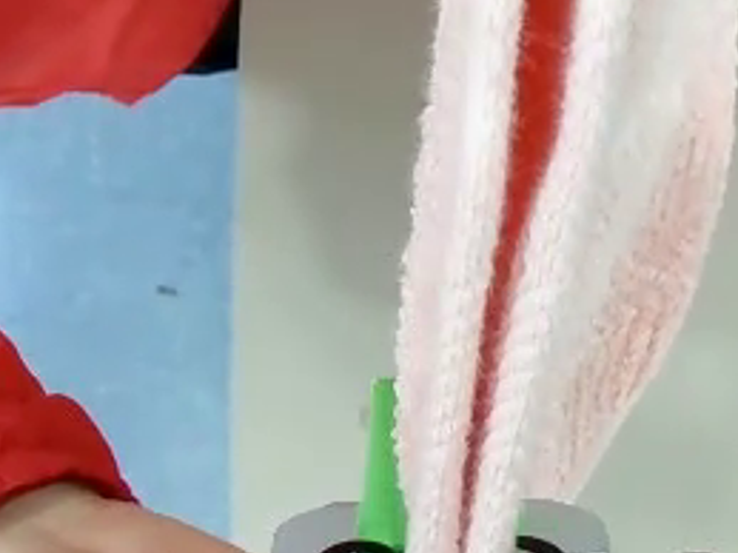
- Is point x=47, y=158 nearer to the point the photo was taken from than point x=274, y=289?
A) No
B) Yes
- A) No
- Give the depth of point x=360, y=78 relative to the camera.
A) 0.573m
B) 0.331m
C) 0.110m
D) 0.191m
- A) 0.573m
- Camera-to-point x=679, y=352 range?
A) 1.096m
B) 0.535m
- B) 0.535m
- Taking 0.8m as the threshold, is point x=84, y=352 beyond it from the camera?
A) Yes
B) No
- A) Yes
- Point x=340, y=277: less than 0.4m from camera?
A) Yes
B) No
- B) No
